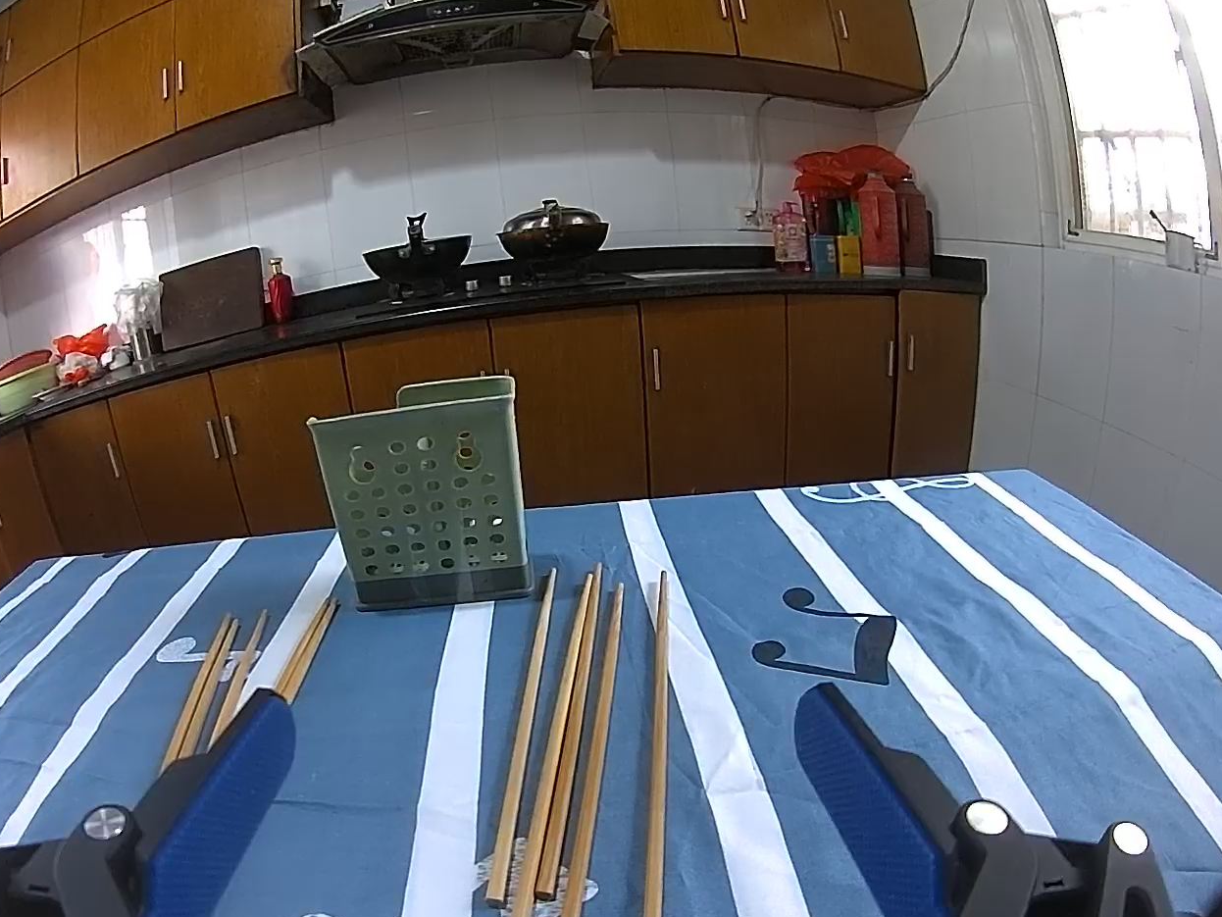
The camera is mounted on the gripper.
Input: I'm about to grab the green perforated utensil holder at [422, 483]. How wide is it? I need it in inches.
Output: The green perforated utensil holder at [422, 483] is approximately 5.0 in in width.
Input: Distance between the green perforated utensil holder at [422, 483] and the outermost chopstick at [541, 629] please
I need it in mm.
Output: As the crow flies, the green perforated utensil holder at [422, 483] to the outermost chopstick at [541, 629] is 118 mm.
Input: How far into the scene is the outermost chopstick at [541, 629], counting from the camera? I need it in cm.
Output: In this image, the depth of the outermost chopstick at [541, 629] is roughly 36.6 cm.
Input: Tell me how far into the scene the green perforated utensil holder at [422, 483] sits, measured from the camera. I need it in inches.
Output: The camera sees the green perforated utensil holder at [422, 483] at a depth of 14.7 in.
